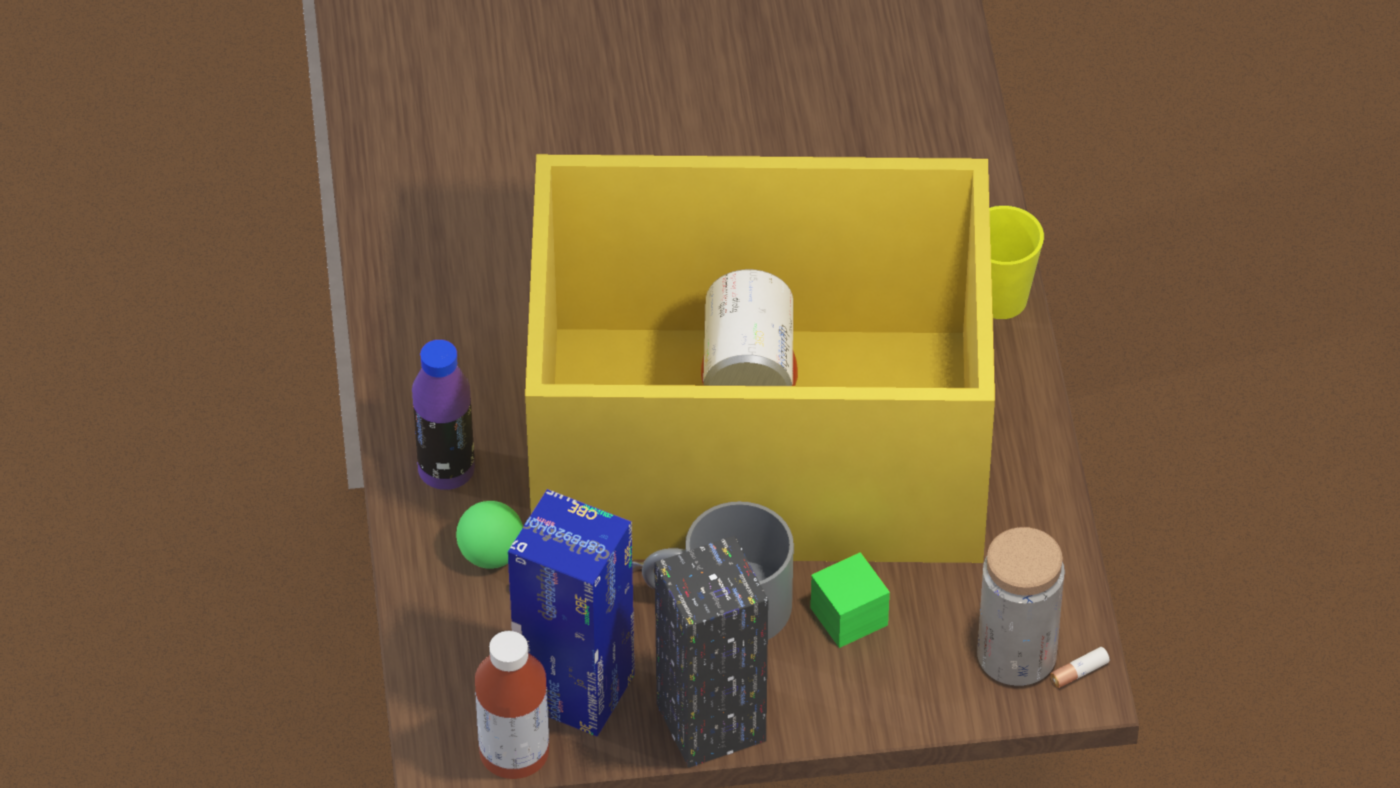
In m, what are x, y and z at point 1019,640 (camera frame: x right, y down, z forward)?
(0.261, 0.201, 4.059)

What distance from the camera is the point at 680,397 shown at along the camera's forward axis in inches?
158.47

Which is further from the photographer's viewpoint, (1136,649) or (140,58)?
(140,58)

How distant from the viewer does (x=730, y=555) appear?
3953 mm

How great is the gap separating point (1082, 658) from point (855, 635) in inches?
7.46

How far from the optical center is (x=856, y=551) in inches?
164.74

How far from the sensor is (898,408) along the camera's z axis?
4.032 meters

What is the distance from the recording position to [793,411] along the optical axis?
4.037m

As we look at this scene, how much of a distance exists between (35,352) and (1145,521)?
1240mm

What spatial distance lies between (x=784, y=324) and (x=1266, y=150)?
1.649 metres

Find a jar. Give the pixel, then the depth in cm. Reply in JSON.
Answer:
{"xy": [1020, 606], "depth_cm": 402.2}

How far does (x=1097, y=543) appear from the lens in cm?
420.7

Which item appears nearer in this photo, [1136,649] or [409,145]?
[409,145]

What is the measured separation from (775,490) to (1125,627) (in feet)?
4.032

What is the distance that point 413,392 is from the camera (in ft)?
13.682

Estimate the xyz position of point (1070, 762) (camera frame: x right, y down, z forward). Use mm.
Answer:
(385, 383, 5166)

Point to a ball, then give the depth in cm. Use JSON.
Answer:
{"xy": [488, 533], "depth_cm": 415.0}

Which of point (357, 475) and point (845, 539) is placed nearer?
point (845, 539)

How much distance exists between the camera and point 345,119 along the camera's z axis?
450.8 centimetres
